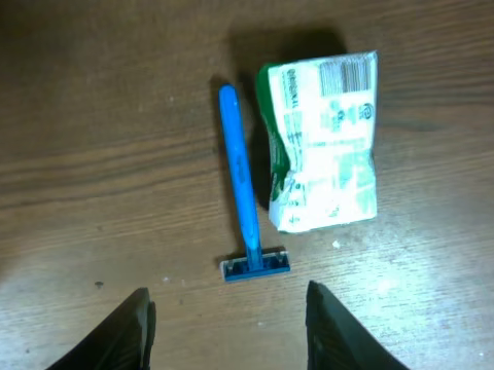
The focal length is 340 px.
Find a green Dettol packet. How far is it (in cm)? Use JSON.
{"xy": [315, 91], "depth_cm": 15.5}
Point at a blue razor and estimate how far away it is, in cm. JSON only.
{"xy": [260, 265], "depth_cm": 19.7}
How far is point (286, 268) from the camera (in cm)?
20.0
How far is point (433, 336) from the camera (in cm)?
22.2
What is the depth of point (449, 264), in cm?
21.0
